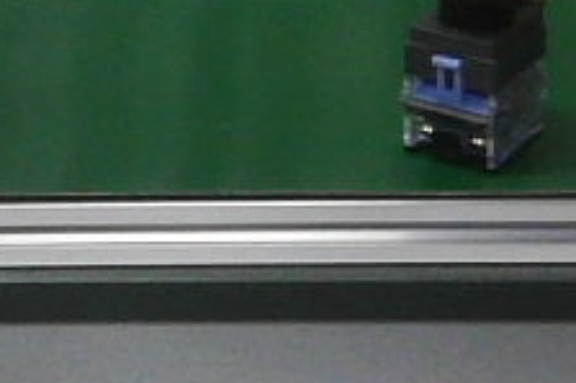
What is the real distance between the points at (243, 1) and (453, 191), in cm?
15.2
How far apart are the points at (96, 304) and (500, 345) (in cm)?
13.0
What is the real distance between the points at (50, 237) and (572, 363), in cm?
15.8
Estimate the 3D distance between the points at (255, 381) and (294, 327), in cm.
3.0
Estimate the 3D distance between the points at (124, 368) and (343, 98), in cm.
10.5
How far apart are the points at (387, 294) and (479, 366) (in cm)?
4.5
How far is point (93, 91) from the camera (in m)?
0.397
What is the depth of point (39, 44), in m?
0.429
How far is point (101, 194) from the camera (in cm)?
34.2
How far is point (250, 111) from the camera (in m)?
0.383
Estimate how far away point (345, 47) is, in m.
0.428
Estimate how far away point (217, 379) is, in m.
0.374
